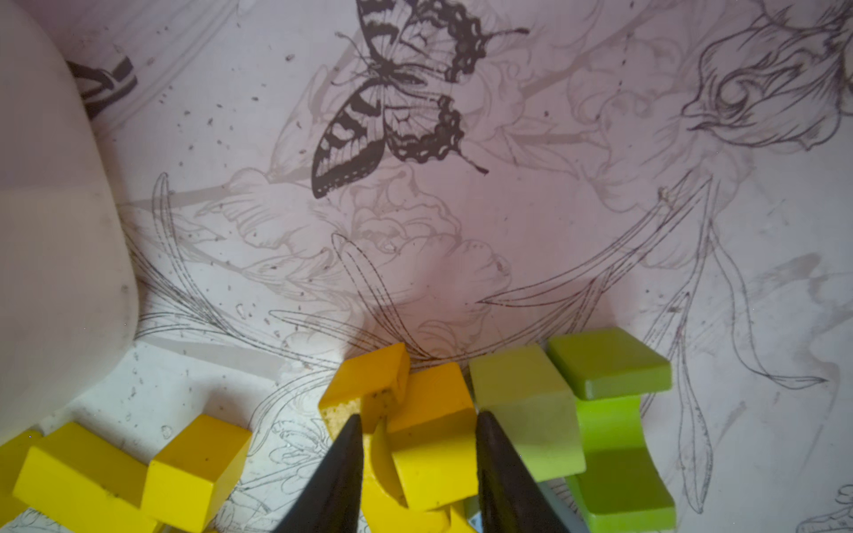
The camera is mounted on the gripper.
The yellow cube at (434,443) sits 5 mm from the gripper's fingertips.
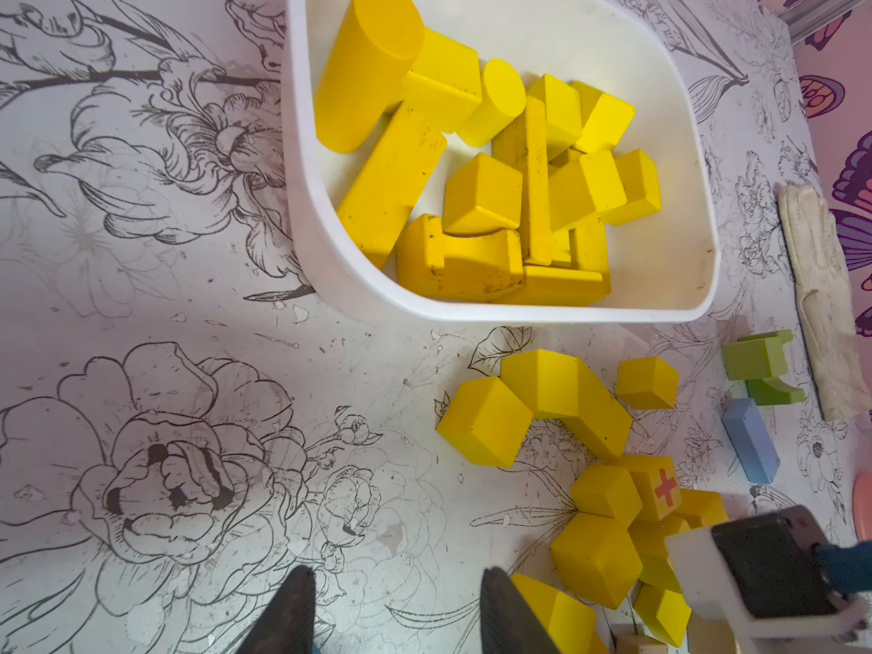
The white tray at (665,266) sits 247 mm from the gripper's fingertips.
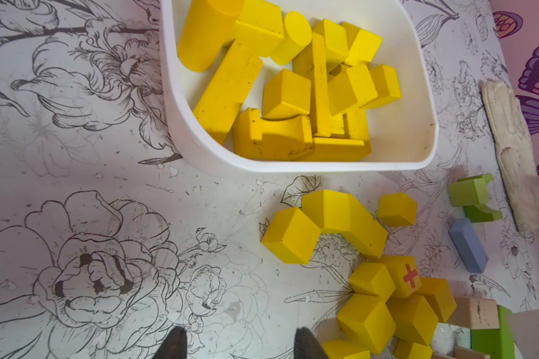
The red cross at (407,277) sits 214 mm from the gripper's fingertips.
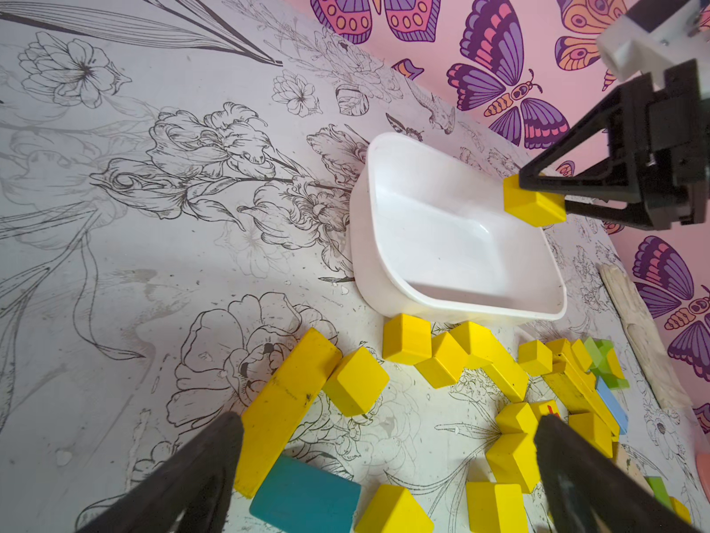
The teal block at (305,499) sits 106 mm from the gripper's fingertips.
